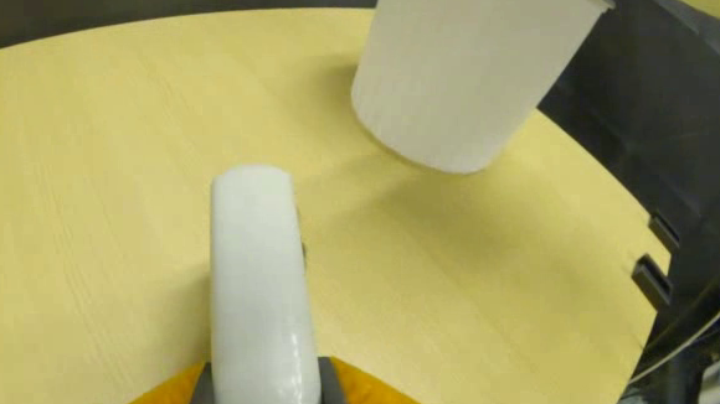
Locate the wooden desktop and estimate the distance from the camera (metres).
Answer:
[13, 211], 0.229 metres

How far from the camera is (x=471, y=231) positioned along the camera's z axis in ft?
1.347

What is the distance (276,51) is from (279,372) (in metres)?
0.512

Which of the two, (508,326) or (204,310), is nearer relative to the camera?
(204,310)

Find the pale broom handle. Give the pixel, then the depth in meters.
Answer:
(255, 283), 0.140 meters

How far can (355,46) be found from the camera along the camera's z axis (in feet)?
2.014

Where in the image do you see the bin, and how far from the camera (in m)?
[466,47], 0.338 m

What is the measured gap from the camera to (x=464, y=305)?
0.342 meters

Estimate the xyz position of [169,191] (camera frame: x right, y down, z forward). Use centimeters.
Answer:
(-15.9, -1.0, 30.6)

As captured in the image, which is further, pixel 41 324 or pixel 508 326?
pixel 508 326

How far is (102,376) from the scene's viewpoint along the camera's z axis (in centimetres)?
19.2

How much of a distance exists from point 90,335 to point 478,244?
361mm

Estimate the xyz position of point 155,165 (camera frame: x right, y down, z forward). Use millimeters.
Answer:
(-180, -37, 318)

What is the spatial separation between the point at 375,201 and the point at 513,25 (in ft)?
0.763

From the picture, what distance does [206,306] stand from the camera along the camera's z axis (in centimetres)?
25.6

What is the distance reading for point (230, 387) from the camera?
0.117m

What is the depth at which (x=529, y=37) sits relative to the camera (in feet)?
1.037

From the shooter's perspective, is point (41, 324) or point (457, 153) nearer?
point (41, 324)

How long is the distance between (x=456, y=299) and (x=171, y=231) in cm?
25.3

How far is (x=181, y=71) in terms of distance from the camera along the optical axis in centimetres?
42.1
